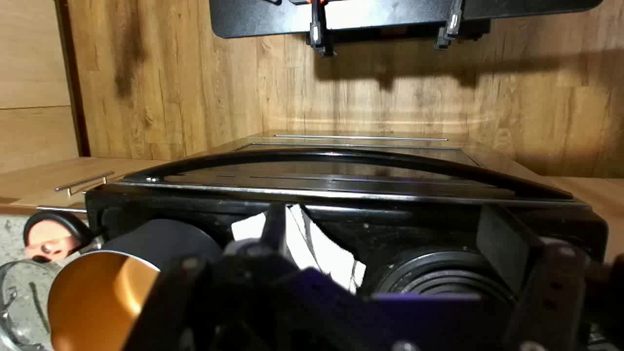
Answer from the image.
[INFO] direct distance the black platform near column 390, row 15–the oven handle near column 336, row 155 (cm): 23.7
[INFO] estimated 3D distance, the pot near column 103, row 292 to the crumpled white towel near column 329, row 251 (cm): 36.5
[INFO] range the surface at column 239, row 241 to the surface at column 148, row 146 (cm): 120.7
[INFO] less depth (the pot near column 103, row 292 vs the surface at column 148, row 146): pot near column 103, row 292
